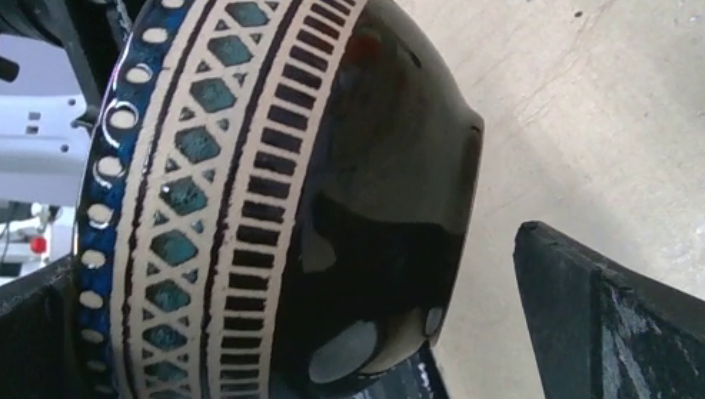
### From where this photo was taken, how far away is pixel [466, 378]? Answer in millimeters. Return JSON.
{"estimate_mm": 329}

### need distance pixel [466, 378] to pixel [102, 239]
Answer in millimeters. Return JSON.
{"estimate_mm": 265}

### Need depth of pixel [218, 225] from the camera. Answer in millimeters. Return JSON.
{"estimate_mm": 97}

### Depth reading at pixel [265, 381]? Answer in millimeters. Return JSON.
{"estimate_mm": 108}

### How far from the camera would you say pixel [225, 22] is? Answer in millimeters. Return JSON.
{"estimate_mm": 100}

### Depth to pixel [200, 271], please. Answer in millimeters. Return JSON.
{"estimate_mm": 98}

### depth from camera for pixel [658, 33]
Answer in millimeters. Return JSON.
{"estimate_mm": 251}

